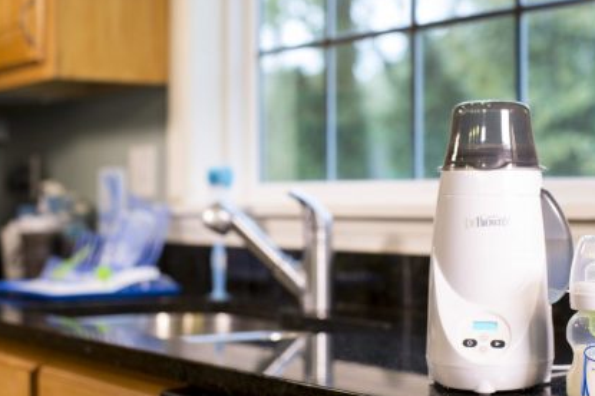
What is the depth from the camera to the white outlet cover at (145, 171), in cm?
273.8
